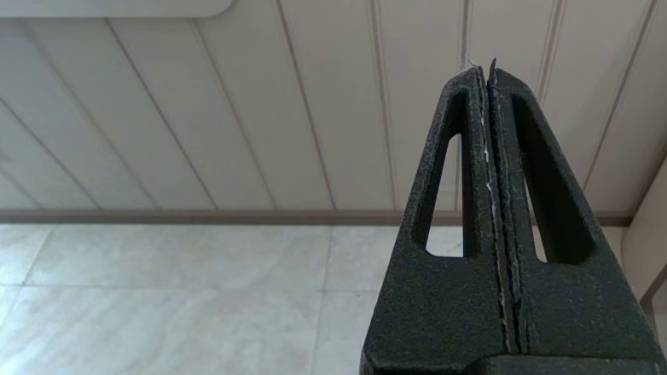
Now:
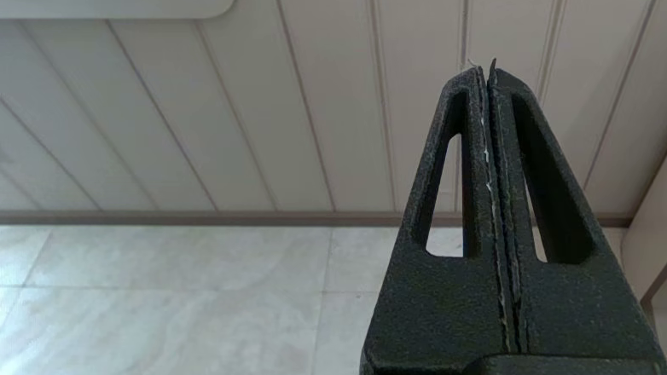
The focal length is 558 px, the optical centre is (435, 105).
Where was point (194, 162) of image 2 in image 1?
[194, 161]
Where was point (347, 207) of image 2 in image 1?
[347, 206]
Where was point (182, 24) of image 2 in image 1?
[182, 23]
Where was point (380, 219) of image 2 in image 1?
[380, 218]
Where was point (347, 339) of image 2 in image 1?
[347, 338]
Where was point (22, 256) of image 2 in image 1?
[22, 254]
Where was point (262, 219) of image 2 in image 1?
[262, 218]
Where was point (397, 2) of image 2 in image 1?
[396, 1]
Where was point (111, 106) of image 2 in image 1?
[110, 104]
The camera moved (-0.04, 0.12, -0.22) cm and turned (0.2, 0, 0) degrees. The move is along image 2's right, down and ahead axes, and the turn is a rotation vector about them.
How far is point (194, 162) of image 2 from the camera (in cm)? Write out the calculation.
In image 1: (194, 161)
Lens distortion: small
Corrected for the turn = (194, 161) rotated by (-0.2, 0, 0) degrees = (194, 163)
Disparity in y = 163 - 162 = 1 px, too small to triangulate
Depth by eye ≈ 94.0 cm
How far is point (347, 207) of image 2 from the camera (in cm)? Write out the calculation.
In image 1: (347, 206)
Lens distortion: small
Corrected for the turn = (347, 206) rotated by (-0.2, 0, 0) degrees = (347, 208)
Disparity in y = 208 - 207 = 1 px, too small to triangulate
Depth by eye ≈ 105.7 cm
